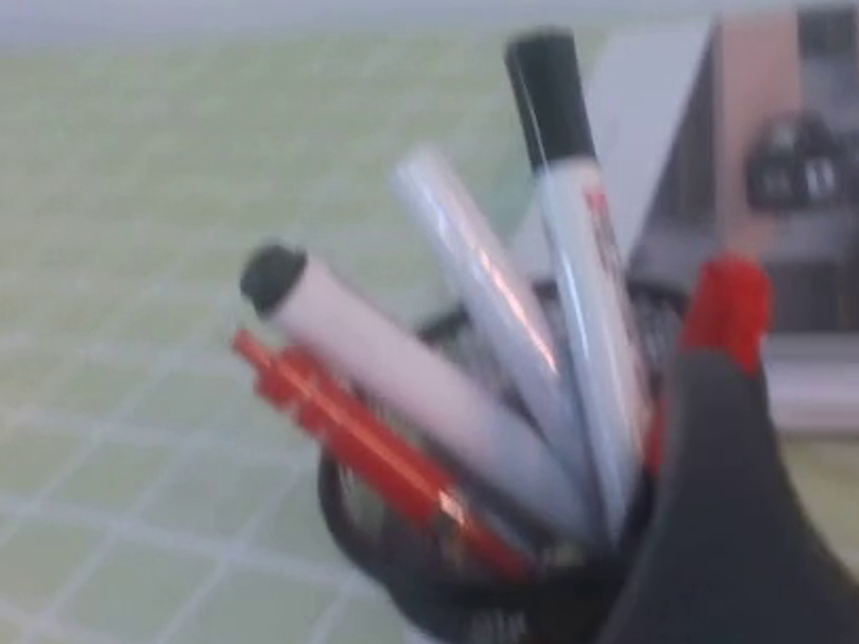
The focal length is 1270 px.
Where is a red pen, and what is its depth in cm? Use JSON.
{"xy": [418, 490], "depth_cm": 24.7}
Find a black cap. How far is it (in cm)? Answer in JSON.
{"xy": [541, 58], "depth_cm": 27.3}
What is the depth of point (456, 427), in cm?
25.3
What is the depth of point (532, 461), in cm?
25.7
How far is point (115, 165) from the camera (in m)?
0.69
